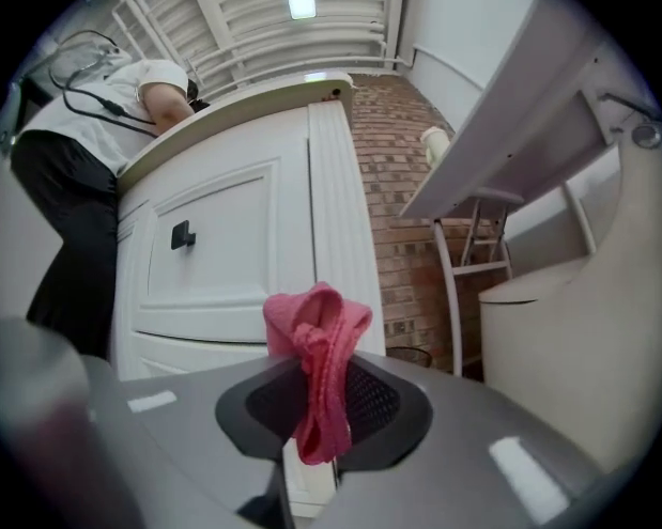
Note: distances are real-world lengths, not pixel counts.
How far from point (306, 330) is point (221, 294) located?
108 mm

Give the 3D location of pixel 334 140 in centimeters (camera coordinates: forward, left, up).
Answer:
(16.7, -0.4, 14.9)

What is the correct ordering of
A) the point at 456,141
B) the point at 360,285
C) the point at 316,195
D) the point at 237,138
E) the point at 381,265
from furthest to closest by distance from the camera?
the point at 381,265
the point at 456,141
the point at 237,138
the point at 316,195
the point at 360,285

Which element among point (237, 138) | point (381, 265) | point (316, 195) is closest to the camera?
point (316, 195)

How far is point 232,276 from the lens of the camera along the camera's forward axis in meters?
0.145

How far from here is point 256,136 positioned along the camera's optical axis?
18.1 cm

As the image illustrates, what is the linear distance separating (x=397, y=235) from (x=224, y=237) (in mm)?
636

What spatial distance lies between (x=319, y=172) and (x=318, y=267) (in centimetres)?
10.3

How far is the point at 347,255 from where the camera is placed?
0.456ft

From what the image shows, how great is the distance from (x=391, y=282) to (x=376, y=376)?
583 millimetres

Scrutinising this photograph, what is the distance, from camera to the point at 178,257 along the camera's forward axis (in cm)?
15.7

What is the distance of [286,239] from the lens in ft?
0.479

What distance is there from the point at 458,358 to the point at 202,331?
67.7 centimetres

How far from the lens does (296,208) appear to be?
0.497 ft

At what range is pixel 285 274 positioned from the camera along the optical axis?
0.140 meters

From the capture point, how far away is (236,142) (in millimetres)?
183

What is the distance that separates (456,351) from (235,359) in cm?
62.8

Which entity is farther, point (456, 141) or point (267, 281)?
point (456, 141)

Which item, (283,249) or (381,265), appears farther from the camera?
(381,265)

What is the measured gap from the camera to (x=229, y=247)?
152 millimetres

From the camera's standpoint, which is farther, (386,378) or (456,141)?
(456,141)

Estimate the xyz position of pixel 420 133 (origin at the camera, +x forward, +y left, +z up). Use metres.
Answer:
(0.782, -0.569, 0.834)

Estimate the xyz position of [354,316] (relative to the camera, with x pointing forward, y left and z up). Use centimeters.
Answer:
(9.9, -1.5, -3.3)
